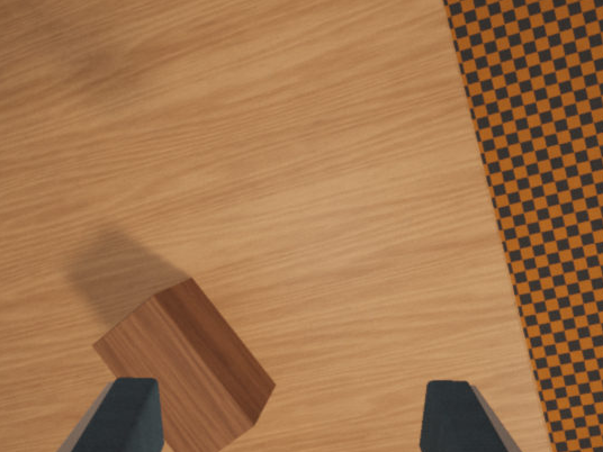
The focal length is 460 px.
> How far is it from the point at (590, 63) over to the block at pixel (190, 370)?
46.1 inches.
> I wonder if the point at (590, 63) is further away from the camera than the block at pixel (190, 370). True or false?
True.
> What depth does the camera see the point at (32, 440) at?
12.3 inches.
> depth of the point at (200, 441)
9.2 inches.
